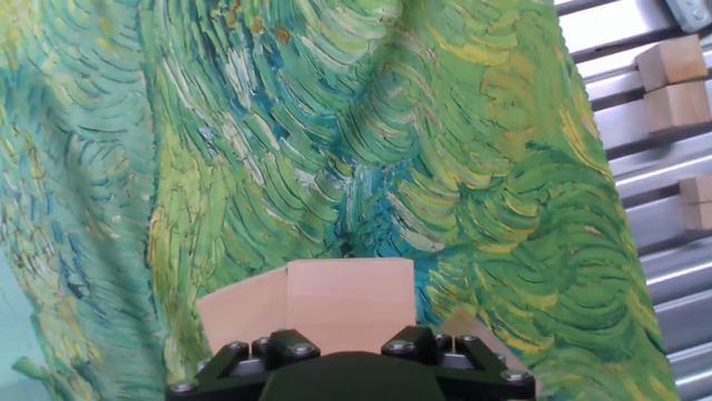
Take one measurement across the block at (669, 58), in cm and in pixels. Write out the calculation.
Actual size: about 3.1 cm
Edge pixels: (665, 41), (676, 82)
Size in the image = sqrt((676 - 665)^2 + (82 - 41)^2) = 42 px
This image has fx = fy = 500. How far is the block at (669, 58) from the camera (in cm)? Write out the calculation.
Depth = focal length * actual size / size in the image = 500 * 3.1 / 42 = 36.9 cm
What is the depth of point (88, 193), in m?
0.378
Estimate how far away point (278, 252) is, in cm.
38.3
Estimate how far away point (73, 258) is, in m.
0.379
